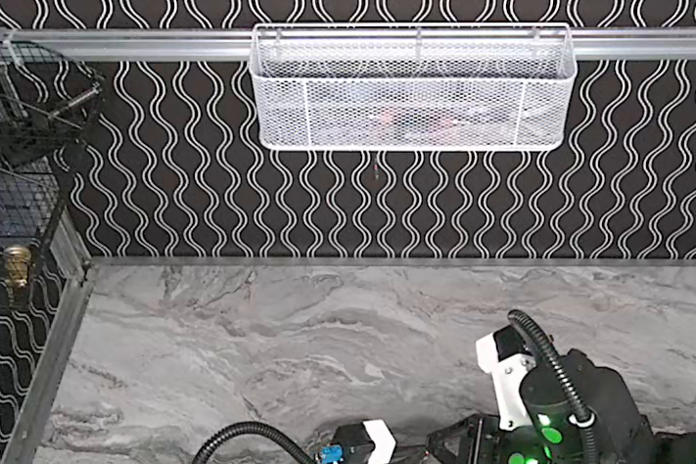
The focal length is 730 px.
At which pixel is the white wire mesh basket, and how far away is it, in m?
(474, 95), 0.962 m
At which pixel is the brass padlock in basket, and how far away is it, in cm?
(17, 255), 82.4 cm
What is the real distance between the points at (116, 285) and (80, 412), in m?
0.249
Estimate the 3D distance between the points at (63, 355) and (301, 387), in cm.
37.4
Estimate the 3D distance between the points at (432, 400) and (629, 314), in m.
0.366
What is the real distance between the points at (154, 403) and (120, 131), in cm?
40.5
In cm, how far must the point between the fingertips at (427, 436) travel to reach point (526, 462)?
13.5
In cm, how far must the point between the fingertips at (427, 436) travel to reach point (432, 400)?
36.6
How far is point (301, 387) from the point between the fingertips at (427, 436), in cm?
41.2
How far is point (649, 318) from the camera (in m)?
1.157
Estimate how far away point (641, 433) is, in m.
0.515
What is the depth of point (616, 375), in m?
0.495
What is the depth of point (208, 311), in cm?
116.2
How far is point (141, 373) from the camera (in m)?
1.083
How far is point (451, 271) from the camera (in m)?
1.216
